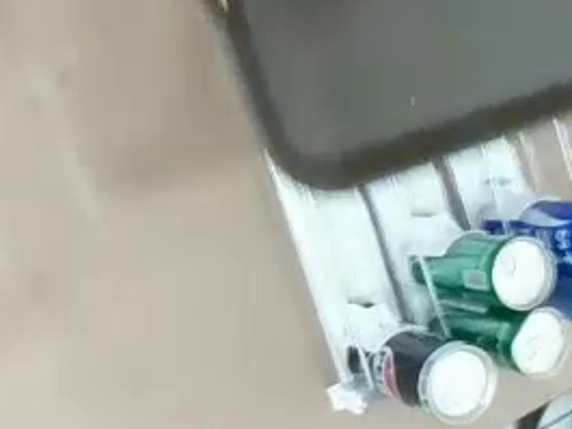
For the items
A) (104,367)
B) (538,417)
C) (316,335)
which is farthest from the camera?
(538,417)

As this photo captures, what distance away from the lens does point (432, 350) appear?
51.0 cm

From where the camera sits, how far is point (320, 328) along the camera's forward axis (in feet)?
2.061

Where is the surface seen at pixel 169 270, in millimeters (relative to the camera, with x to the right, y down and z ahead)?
(-89, 43, 590)

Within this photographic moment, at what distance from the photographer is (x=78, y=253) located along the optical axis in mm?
568

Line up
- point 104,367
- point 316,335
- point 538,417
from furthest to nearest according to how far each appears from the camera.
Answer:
point 538,417
point 316,335
point 104,367

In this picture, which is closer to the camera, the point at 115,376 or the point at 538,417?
the point at 115,376

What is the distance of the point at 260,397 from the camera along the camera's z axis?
0.612 metres

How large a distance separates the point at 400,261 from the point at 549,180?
0.579 feet

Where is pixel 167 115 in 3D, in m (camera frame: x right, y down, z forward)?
(-0.091, -0.075, 0.588)

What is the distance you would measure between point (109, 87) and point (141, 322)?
0.587 feet

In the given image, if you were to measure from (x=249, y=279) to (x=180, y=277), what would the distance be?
5.5 centimetres

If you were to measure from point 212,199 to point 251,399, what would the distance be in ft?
0.532

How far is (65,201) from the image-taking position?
0.565 m

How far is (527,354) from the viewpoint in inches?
20.68

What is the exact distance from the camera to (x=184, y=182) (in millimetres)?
593

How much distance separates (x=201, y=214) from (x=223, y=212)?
0.056 ft

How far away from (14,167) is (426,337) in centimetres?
32.2

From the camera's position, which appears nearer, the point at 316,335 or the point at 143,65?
the point at 143,65

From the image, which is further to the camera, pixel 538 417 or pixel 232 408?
pixel 538 417

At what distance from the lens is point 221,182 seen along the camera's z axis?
602mm

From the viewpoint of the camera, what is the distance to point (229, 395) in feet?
1.984

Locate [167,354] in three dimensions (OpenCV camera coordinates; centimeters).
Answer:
(-9.1, 10.7, 58.9)
